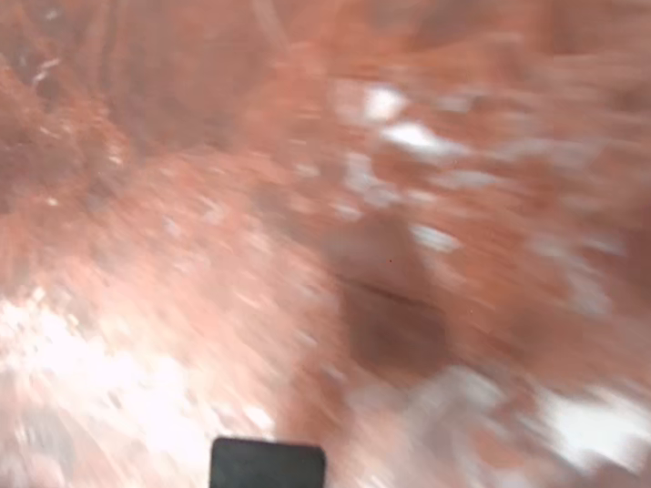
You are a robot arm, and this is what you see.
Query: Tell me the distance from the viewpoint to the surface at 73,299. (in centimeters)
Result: Depth: 12.7 cm.
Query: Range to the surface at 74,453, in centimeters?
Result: 13.4 cm from the camera.
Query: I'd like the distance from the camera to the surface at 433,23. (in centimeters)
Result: Roughly 10.9 cm from the viewpoint.
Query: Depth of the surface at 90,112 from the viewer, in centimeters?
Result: Somewhere near 11.8 cm.
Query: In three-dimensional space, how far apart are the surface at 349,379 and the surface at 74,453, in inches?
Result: Roughly 2.5 in in a straight line.
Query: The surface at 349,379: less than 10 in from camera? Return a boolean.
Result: true
